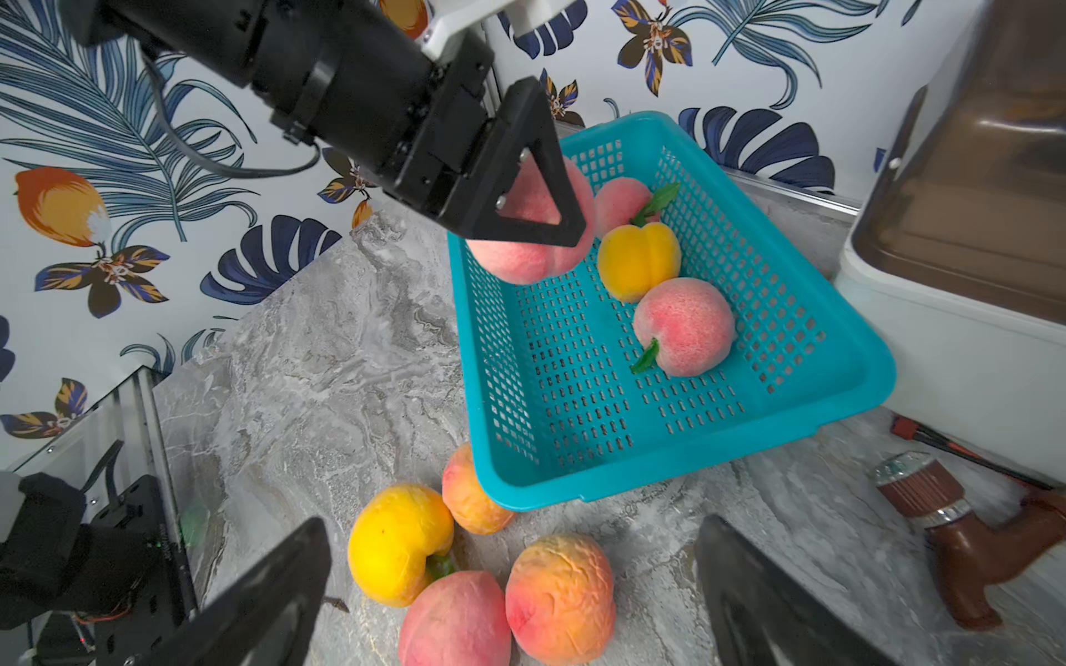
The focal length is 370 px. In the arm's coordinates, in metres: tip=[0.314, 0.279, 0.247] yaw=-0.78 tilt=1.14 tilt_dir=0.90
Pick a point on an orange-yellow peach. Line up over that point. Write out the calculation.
Orange-yellow peach: at (560, 586)
Spot straight below the gripper: (578, 596)
Offset right in the image ≈ -0.010 m
Offset up in the image ≈ 0.004 m
Image right, in the arm's axes = (cos(yaw), sin(yaw)) = (cos(-0.78), sin(-0.78)) = (0.711, -0.703)
Image up, in the arm's axes = (-sin(yaw), cos(yaw)) = (0.703, 0.711)
Move = offset right * image right + offset up * image up = -0.010 * (0.711, -0.703) + 0.004 * (0.703, 0.711) = (-0.004, 0.010) m
Goal = tip + move = (0.314, 0.279) + (-0.004, 0.010) = (0.310, 0.289) m
Distance to move = sqrt((-0.004)^2 + 0.010^2) = 0.011 m
Lined up before moving (within 0.02 m)? 0.011 < 0.02, so yes
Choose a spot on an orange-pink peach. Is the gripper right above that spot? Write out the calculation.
Orange-pink peach: at (453, 632)
Spot straight below the gripper: (578, 596)
Offset right in the image ≈ -0.076 m
Offset up in the image ≈ -0.017 m
Image right, in the arm's axes = (cos(yaw), sin(yaw)) = (cos(-0.78), sin(-0.78)) = (0.711, -0.703)
Image up, in the arm's axes = (-sin(yaw), cos(yaw)) = (0.703, 0.711)
Move = offset right * image right + offset up * image up = -0.076 * (0.711, -0.703) + (-0.017) * (0.703, 0.711) = (-0.066, 0.041) m
Goal = tip + move = (0.314, 0.279) + (-0.066, 0.041) = (0.248, 0.320) m
Distance to move = sqrt((-0.066)^2 + 0.041^2) = 0.078 m
Lined up (within 0.02 m)? 0.078 >= 0.02, so no
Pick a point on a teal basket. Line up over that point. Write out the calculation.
Teal basket: at (586, 431)
Spot straight below the gripper: (578, 596)
Offset right in the image ≈ 0.013 m
Offset up in the image ≈ 0.121 m
Image right, in the arm's axes = (cos(yaw), sin(yaw)) = (cos(-0.78), sin(-0.78)) = (0.711, -0.703)
Image up, in the arm's axes = (-sin(yaw), cos(yaw)) = (0.703, 0.711)
Move = offset right * image right + offset up * image up = 0.013 * (0.711, -0.703) + 0.121 * (0.703, 0.711) = (0.094, 0.077) m
Goal = tip + move = (0.314, 0.279) + (0.094, 0.077) = (0.408, 0.356) m
Distance to move = sqrt(0.094^2 + 0.077^2) = 0.122 m
Lined up before moving (within 0.02 m)? 0.122 >= 0.02, so no
